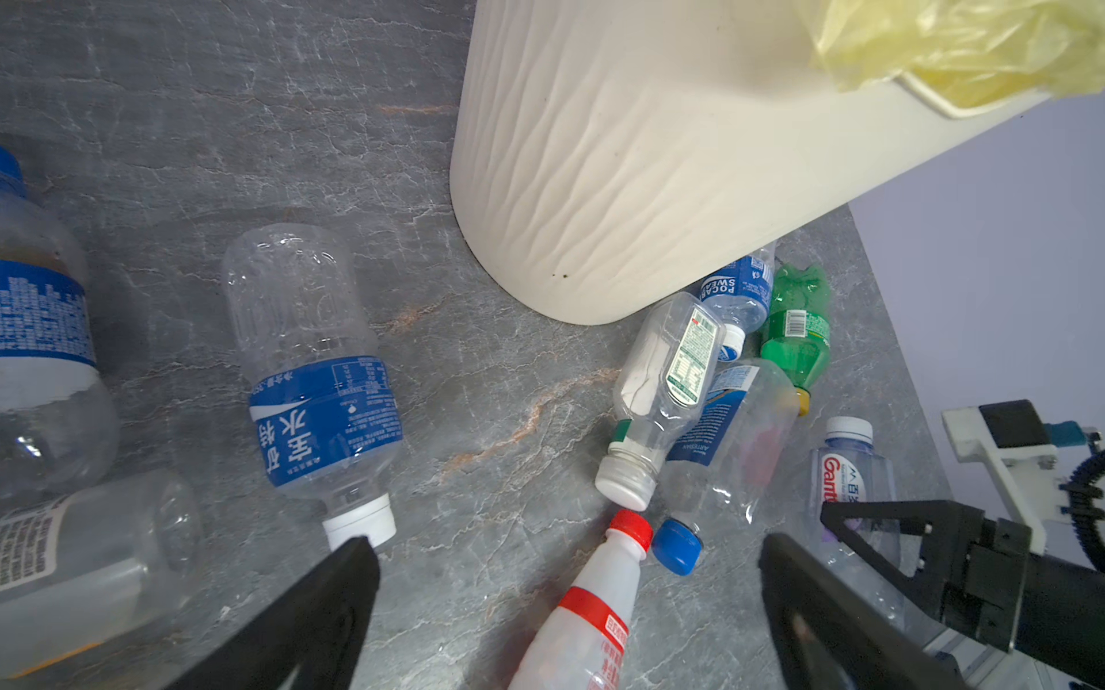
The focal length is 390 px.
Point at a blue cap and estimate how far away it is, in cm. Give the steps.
Location: (677, 547)
Edges: (663, 564), (691, 530)
Span in the image = √((691 − 663)² + (564 − 530)²) = 44 px
True span ≈ 2.9 cm
Depth = focal length × true span ÷ span in the image = 390 × 2.9 ÷ 44 = 25.7 cm
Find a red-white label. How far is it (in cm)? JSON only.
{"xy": [580, 602], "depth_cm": 23.8}
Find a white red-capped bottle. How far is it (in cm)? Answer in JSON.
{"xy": [573, 655], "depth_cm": 21.8}
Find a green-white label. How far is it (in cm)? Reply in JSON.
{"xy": [696, 353], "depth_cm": 30.6}
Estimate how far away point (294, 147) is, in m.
0.275
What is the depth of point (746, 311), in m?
0.360
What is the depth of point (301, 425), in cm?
17.9
